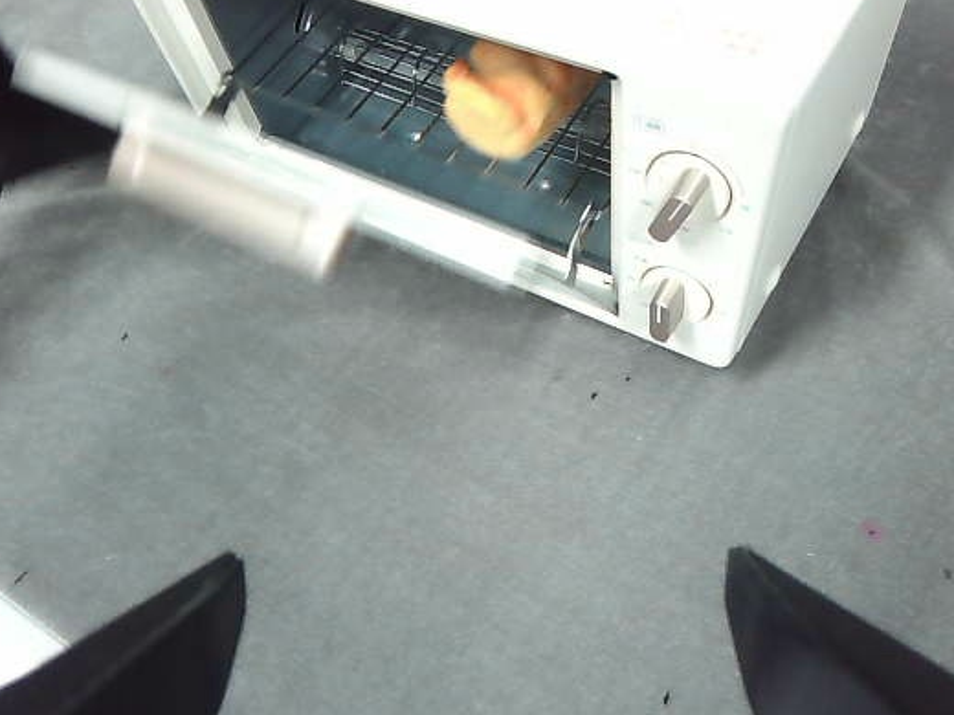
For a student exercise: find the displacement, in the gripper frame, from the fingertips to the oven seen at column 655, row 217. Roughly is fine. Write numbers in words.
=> right sixty-nine millimetres, up twelve millimetres, forward two hundred thirty-three millimetres
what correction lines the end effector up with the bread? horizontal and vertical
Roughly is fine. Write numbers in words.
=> right eleven millimetres, up fifty-five millimetres
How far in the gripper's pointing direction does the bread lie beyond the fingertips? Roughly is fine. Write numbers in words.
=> three hundred one millimetres
